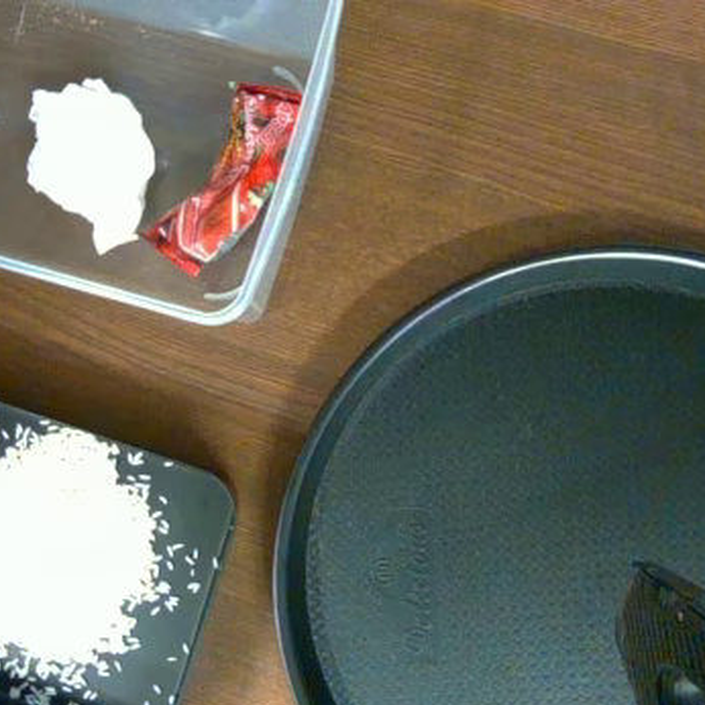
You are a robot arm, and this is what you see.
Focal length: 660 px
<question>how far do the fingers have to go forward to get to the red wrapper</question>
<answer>30.1 centimetres.</answer>
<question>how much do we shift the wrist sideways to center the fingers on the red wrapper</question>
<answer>5.7 centimetres left.</answer>
